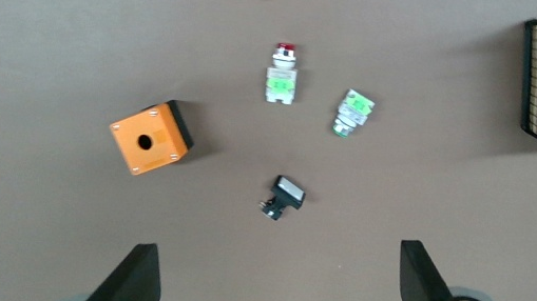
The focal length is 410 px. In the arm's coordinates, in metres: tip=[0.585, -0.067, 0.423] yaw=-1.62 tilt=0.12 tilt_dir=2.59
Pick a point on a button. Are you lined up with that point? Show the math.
Button: at (283, 74)
Where the gripper would land: (318, 83)
Gap right in the picture: about -0.047 m
Gap up in the picture: about 0.018 m
Picture right, in the arm's axes = (cos(yaw), sin(yaw)) = (cos(-1.62), sin(-1.62)) = (-0.049, -0.999)
Picture up, in the arm's axes = (-sin(yaw), cos(yaw)) = (0.999, -0.049)
Move = gap right * picture right + gap up * picture up = -0.047 * (-0.049, -0.999) + 0.018 * (0.999, -0.049) = (0.020, 0.046) m
Target = tip + move = (0.585, -0.067) + (0.020, 0.046) = (0.605, -0.021) m
Length of the move = sqrt(0.020^2 + 0.046^2) = 0.050 m
Lined up (within 0.02 m)? 0.050 >= 0.02, so no
